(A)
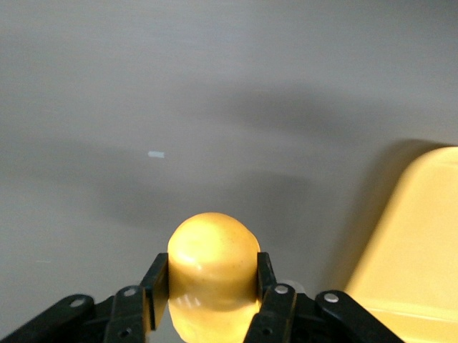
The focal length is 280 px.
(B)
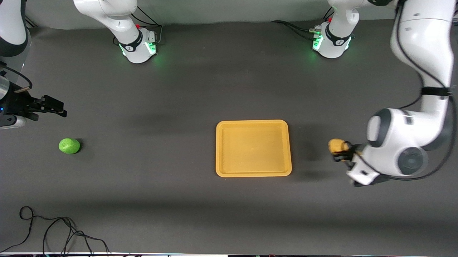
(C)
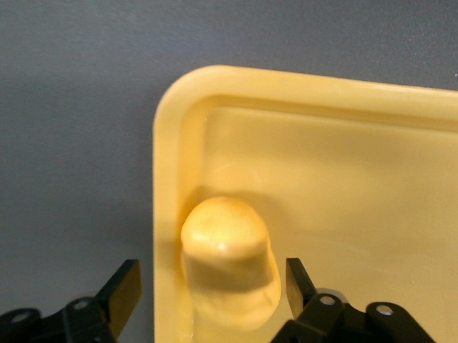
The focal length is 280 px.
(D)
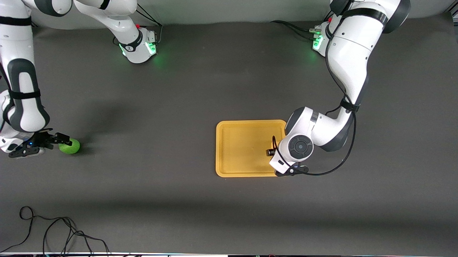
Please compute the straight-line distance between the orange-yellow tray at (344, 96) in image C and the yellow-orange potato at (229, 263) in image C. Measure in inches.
4.2
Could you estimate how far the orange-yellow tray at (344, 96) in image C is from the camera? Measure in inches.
5.5
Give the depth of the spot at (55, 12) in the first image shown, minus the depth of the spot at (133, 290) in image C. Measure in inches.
3.4
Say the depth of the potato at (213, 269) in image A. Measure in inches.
5.3
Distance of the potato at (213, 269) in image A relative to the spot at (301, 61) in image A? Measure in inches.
7.5
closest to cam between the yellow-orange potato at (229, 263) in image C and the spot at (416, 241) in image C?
yellow-orange potato at (229, 263) in image C
